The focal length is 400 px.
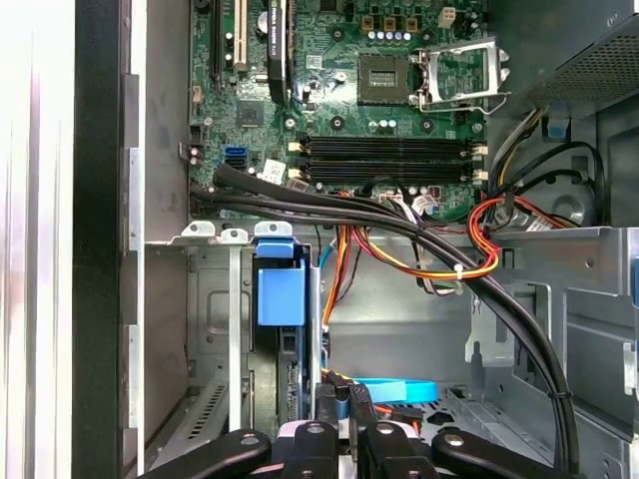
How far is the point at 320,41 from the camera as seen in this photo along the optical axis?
0.328 meters

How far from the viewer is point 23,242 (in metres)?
0.328

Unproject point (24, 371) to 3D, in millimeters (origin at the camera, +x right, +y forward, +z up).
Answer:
(-248, 328, -108)

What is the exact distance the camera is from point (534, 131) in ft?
1.124

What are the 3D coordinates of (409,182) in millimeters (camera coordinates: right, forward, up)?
(74, 323, 51)

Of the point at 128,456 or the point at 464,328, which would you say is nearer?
the point at 128,456

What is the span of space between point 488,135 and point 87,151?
0.309 m

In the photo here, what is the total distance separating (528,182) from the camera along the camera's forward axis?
0.345 m

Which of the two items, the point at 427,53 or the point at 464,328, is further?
the point at 464,328

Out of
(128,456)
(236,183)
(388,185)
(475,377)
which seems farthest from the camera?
(475,377)

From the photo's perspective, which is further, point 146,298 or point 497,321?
point 497,321

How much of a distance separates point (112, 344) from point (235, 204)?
0.126 meters

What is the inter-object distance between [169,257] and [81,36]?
0.509ft

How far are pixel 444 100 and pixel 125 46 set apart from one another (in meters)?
0.248

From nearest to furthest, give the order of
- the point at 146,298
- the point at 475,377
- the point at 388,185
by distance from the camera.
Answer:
the point at 146,298
the point at 388,185
the point at 475,377

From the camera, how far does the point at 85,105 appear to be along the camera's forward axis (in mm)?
163

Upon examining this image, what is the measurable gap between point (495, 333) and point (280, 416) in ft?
0.592

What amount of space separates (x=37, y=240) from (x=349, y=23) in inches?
12.61

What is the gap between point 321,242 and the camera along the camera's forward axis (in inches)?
12.97

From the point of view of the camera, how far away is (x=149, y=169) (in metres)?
0.242

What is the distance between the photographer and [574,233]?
21.7 centimetres

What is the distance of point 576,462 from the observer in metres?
0.202

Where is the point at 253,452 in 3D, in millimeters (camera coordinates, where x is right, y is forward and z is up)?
(-17, 99, -53)
